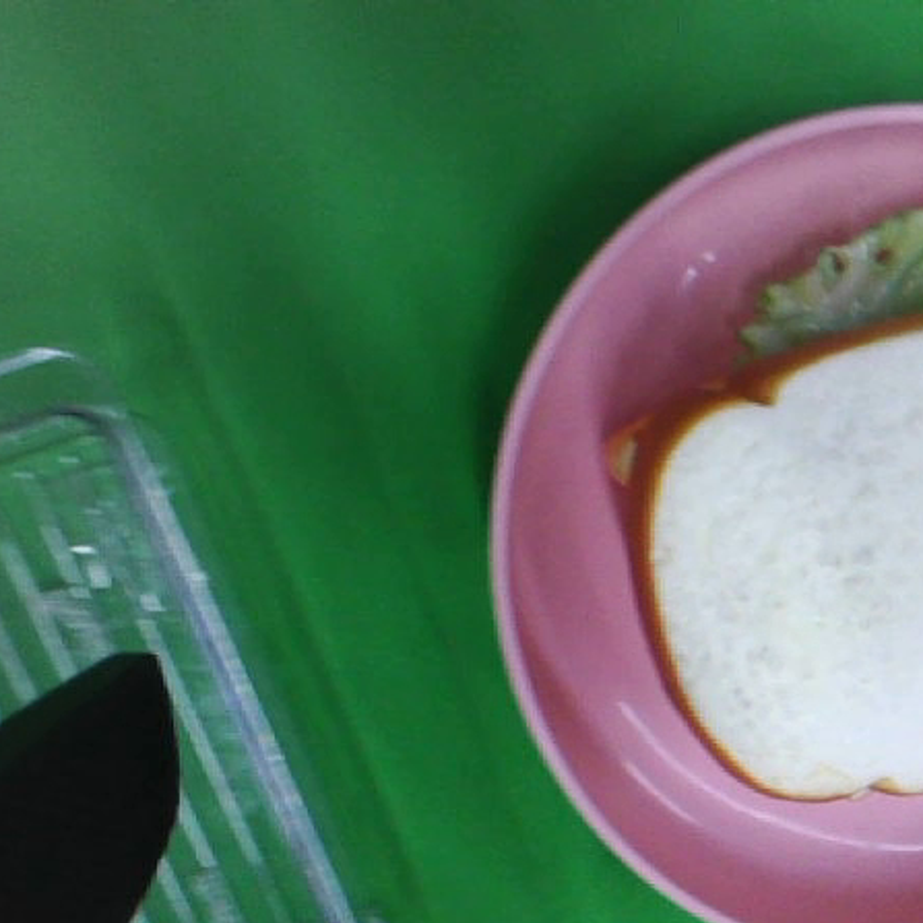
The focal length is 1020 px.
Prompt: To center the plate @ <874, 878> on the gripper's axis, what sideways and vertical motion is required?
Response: 7.9 centimetres to the right; 13.1 centimetres down.

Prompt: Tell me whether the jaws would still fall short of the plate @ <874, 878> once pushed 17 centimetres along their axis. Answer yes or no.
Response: No.

